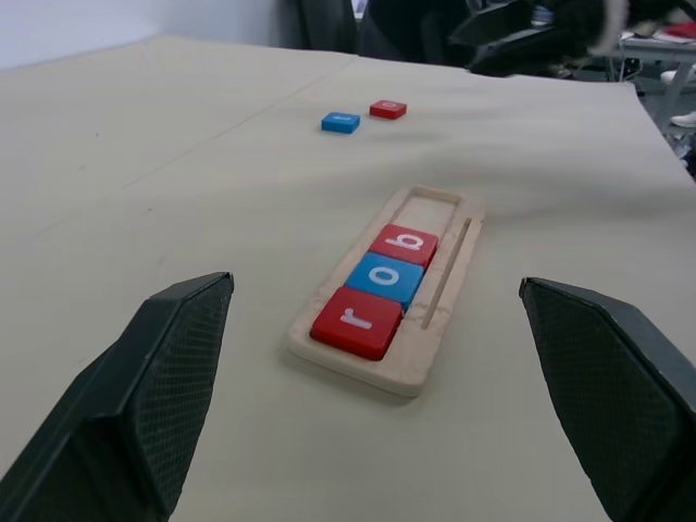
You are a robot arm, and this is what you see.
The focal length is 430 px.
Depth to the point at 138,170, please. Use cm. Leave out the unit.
34.4
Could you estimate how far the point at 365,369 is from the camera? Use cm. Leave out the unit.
17.8
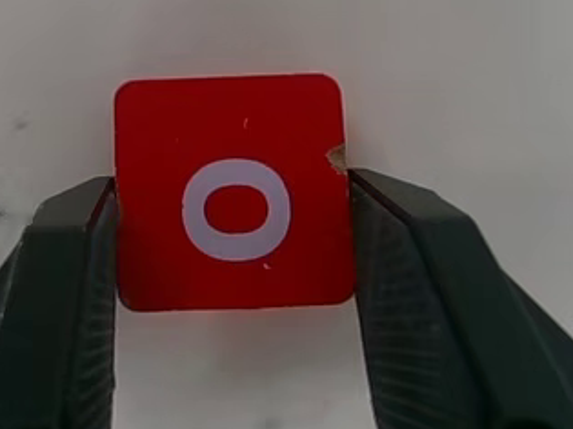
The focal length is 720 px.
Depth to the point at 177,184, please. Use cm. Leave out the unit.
9.7
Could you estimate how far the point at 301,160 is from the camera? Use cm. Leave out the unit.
9.8
